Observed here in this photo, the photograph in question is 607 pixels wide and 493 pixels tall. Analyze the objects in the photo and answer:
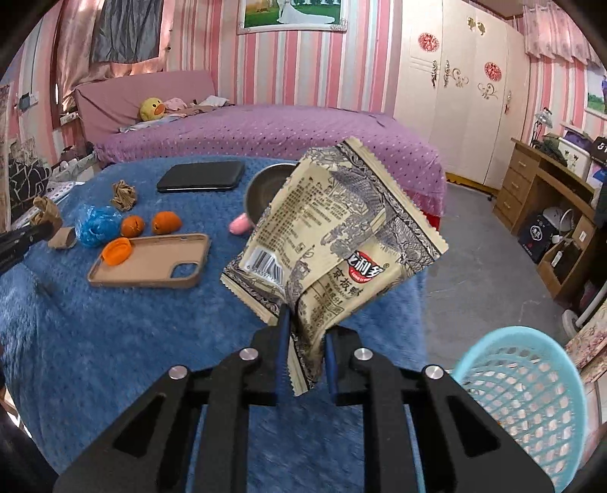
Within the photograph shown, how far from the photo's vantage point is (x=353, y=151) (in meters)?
0.10

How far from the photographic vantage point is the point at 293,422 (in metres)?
0.11

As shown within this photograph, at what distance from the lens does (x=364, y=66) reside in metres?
2.03

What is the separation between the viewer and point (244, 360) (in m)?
0.07

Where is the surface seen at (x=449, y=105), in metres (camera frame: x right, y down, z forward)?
(1.405, -1.390, 1.623)

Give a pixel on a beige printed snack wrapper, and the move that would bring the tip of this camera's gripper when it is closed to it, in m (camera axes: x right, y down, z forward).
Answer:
[334, 235], offset (0.012, -0.042, -0.026)

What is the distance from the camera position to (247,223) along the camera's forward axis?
0.24 metres

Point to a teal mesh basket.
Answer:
[531, 402]

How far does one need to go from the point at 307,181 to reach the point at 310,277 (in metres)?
0.05

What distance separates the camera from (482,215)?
1528mm

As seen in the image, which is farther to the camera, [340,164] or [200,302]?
[200,302]

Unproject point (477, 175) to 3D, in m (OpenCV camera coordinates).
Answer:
(1.882, -0.801, 1.938)

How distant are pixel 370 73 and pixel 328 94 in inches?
23.15

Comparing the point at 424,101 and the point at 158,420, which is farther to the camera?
the point at 424,101

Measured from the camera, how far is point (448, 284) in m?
0.91

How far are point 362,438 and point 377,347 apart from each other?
7.0 centimetres

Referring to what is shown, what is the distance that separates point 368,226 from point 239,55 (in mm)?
3286

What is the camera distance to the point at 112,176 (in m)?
0.40

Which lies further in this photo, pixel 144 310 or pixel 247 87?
pixel 247 87
